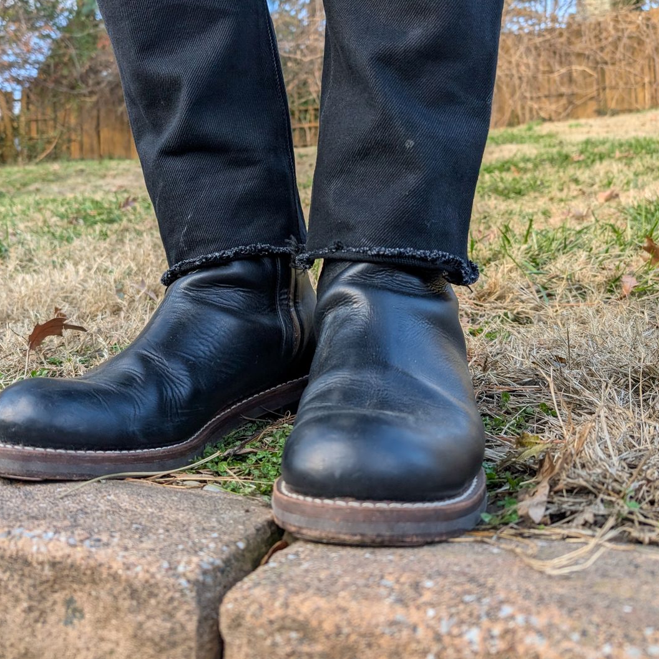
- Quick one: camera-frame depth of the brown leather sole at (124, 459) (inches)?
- 25.6 inches
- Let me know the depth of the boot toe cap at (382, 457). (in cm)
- 54.7 centimetres
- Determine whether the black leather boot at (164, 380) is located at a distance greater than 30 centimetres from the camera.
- yes
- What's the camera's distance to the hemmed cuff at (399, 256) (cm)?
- 65.5 centimetres
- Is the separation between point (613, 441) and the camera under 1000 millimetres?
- yes
